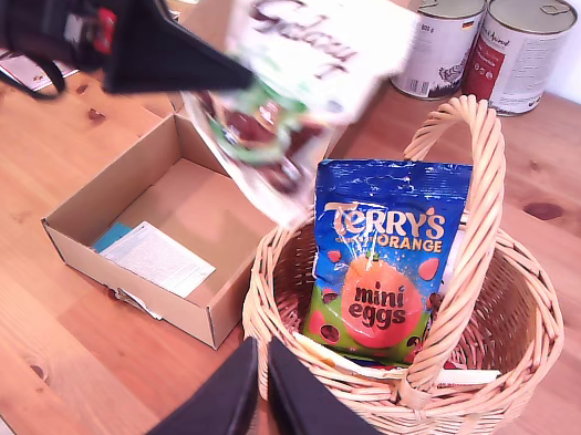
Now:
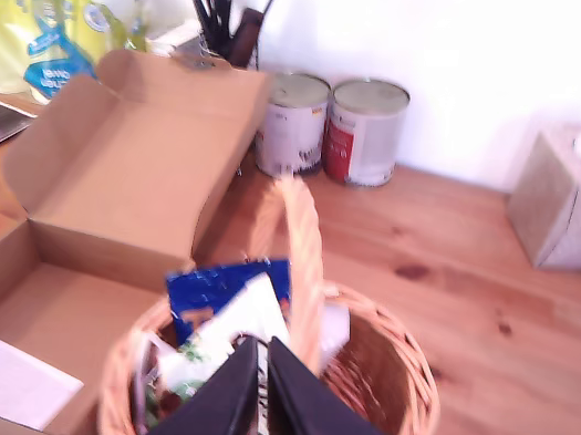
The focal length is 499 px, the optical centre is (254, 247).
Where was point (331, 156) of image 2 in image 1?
[474, 76]
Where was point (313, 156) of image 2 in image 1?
[454, 74]
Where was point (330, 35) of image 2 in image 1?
out of view
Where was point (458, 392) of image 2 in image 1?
[571, 334]
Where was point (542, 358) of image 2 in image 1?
out of view
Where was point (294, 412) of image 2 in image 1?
on the gripper
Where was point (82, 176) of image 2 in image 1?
hidden
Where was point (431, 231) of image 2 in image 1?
[571, 169]
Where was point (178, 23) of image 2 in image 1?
out of view
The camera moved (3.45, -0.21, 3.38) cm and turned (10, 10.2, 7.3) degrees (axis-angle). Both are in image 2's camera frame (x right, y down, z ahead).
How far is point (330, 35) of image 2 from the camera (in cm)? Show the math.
Match in image 1: out of view, so can't triangulate
Depth ≈ 68.4 cm
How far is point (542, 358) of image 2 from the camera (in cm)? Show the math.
Match in image 1: out of view, so can't triangulate
Depth ≈ 48.4 cm
